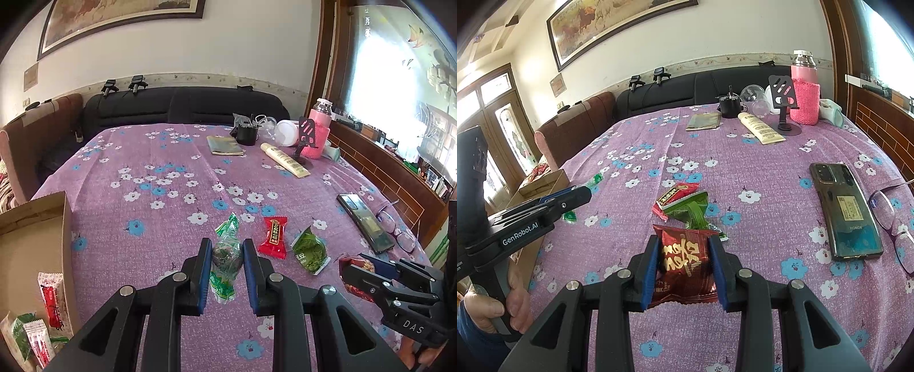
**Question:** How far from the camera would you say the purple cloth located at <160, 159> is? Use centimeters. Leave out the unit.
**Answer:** 35.6

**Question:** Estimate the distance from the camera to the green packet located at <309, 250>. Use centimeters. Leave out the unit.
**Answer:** 19.2

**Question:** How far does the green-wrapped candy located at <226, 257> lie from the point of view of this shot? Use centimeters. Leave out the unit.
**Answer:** 10.9

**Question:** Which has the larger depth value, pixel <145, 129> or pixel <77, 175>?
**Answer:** pixel <145, 129>

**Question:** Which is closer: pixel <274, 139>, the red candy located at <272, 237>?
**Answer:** red candy located at <272, 237>

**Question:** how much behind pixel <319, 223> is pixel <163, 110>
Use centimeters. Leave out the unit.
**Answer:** 93.5

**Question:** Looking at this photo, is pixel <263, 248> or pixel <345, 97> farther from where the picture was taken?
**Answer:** pixel <345, 97>

